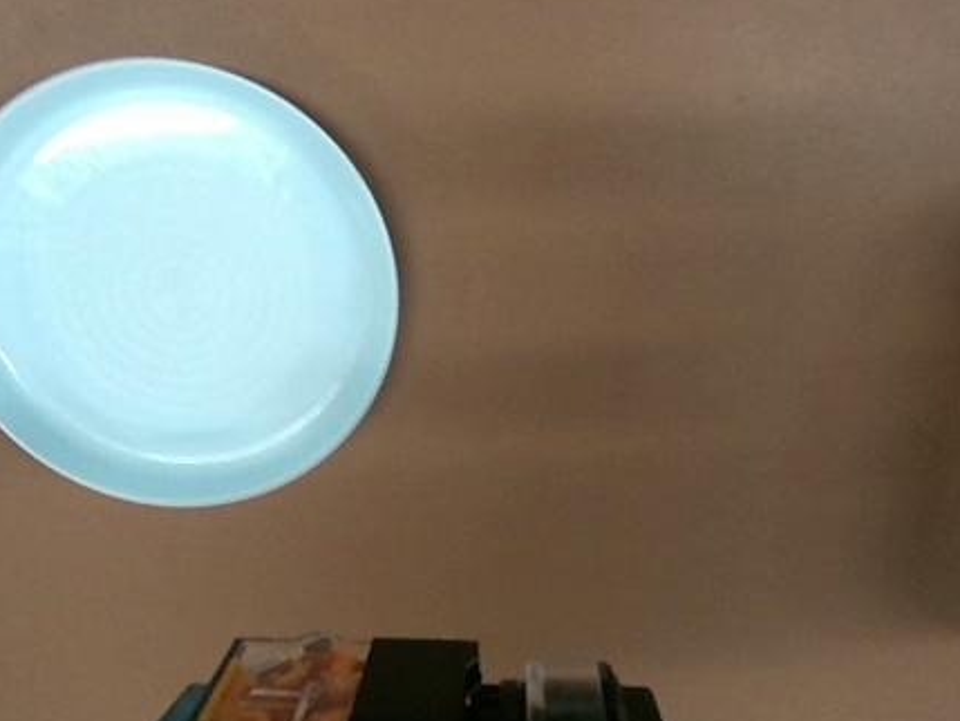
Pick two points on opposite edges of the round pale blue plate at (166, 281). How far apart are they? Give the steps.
Physical size ~ 18.6 cm
Edge pixels: (165, 61), (165, 504)
Apparent size = 504 - 61 = 443 px
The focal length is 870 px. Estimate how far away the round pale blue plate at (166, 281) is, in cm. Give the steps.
Distance from the camera = focal length * physical size / apparent size = 870 * 18.6 / 443 = 36.5 cm
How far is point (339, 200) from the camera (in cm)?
36.0
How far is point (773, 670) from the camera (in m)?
0.489
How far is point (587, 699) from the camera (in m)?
0.133
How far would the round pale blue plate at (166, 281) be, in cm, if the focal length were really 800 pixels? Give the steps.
Distance from the camera = focal length * physical size / apparent size = 800 * 18.6 / 443 = 33.6 cm
